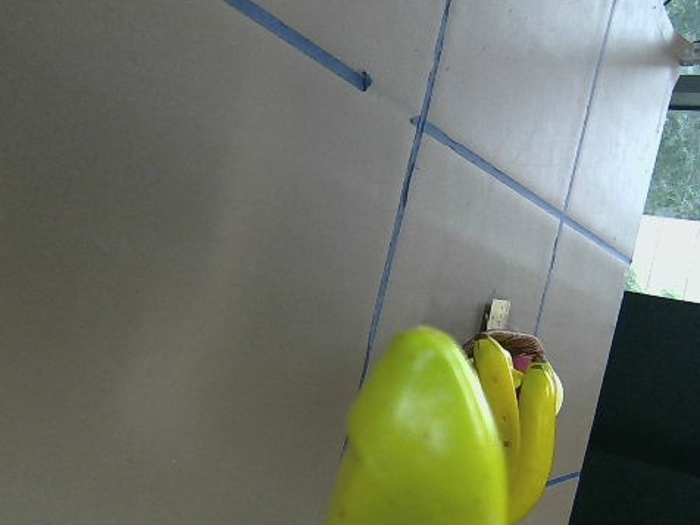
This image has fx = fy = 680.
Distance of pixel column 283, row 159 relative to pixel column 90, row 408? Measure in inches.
~8.2 in
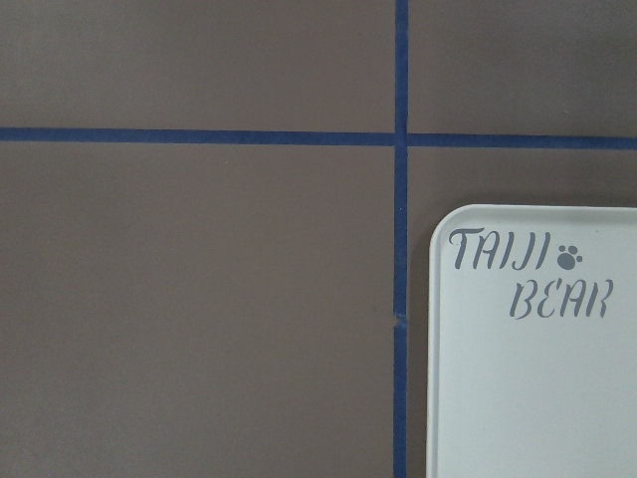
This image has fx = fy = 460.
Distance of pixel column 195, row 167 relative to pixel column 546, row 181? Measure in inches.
~10.5 in
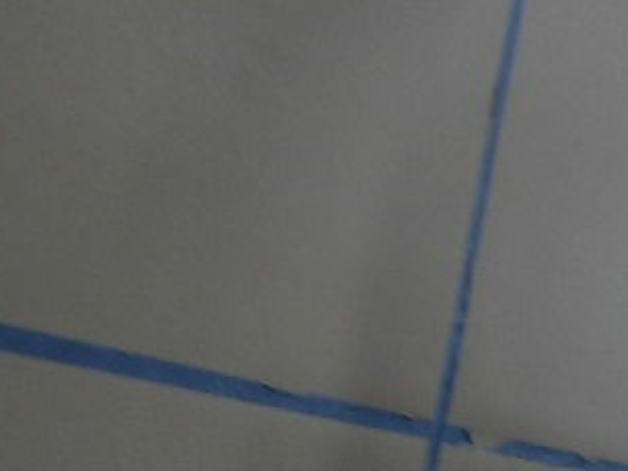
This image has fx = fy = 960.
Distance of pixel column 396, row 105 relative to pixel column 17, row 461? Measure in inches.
~9.5 in
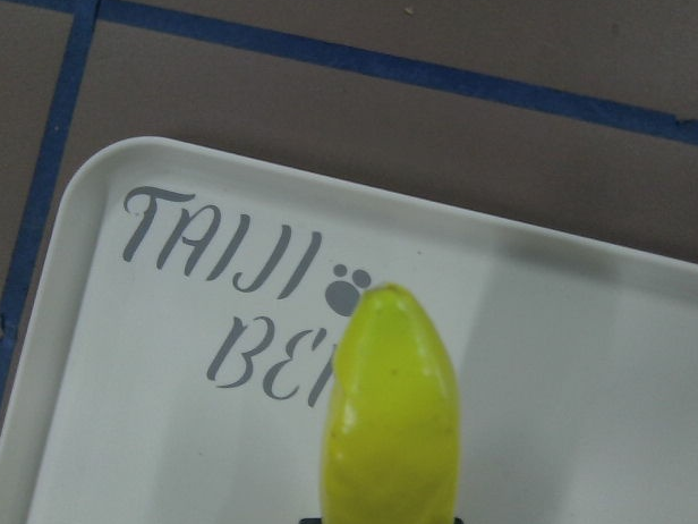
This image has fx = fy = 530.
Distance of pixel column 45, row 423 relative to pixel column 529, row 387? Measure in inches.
~7.2 in
